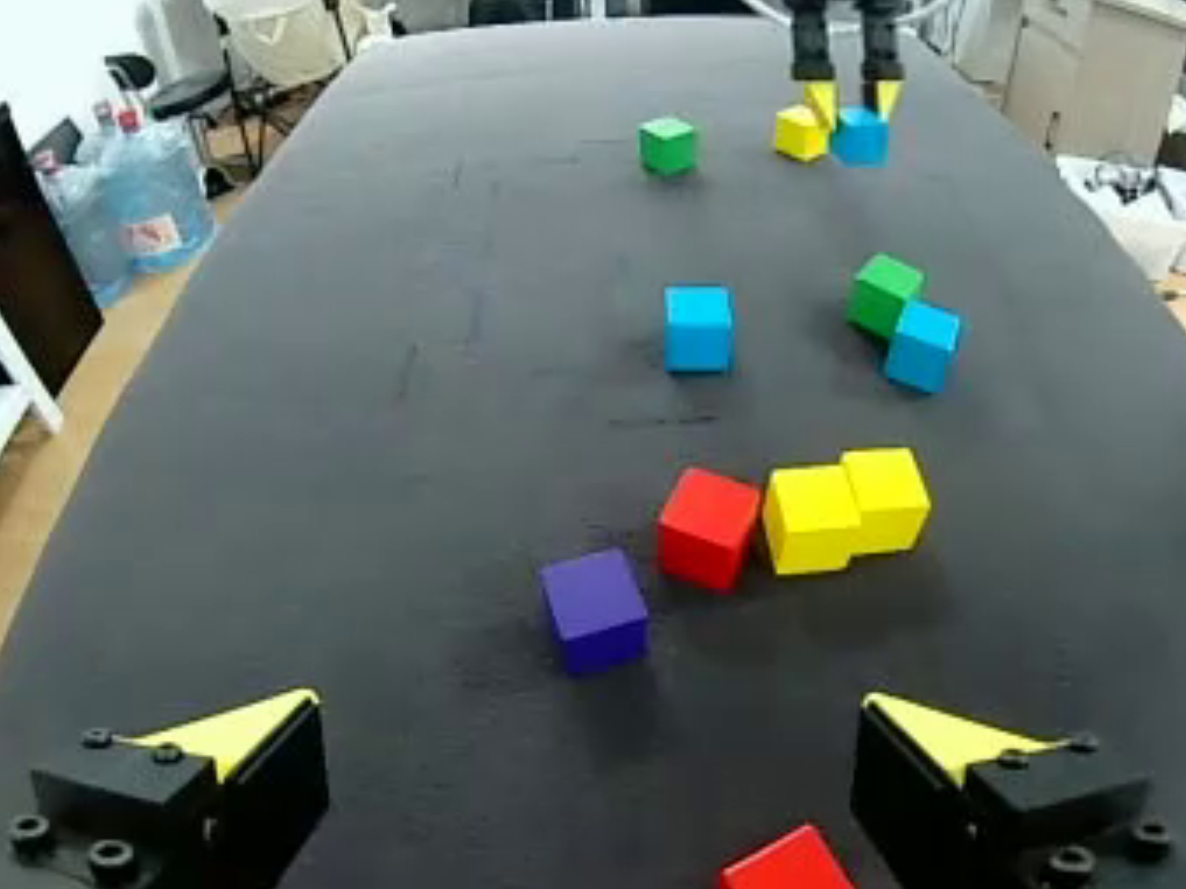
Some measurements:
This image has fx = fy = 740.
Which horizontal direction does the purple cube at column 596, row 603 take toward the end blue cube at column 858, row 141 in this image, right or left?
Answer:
right
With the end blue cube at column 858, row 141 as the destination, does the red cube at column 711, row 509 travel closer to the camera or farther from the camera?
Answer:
farther
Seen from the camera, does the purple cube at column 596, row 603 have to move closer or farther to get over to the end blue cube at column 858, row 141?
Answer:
farther
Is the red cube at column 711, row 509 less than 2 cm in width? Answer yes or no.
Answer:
No.
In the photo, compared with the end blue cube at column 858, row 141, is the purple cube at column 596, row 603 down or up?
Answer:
down
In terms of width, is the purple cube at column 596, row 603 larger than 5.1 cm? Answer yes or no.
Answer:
No.
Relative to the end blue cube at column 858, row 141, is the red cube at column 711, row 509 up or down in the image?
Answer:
down
